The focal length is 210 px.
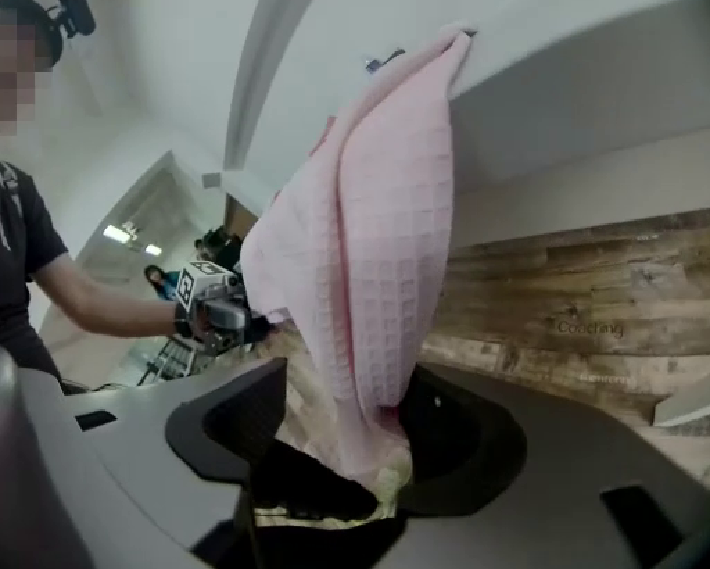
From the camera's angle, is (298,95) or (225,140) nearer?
(298,95)

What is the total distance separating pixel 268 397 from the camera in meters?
0.080

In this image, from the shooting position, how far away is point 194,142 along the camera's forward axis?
4.855ft

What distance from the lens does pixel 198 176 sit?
1.724 metres

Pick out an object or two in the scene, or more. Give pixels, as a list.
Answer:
- hem (383, 256)

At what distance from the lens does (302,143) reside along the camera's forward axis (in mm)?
1240

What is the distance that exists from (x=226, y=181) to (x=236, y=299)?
2255 mm

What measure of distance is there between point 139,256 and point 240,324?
572.5 centimetres

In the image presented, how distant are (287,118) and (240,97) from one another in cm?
36.8

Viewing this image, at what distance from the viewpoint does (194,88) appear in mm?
857

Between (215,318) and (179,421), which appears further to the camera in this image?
(215,318)

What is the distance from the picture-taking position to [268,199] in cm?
202.7

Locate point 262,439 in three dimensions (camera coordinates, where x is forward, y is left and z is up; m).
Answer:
(0.073, 0.037, -0.066)

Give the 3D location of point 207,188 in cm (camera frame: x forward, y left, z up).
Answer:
(190.7, 169.5, 108.7)

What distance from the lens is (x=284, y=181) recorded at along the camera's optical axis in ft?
5.654

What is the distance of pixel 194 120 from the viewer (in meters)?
1.175

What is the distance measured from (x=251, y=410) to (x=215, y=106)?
6.056 feet

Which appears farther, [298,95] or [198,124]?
[198,124]
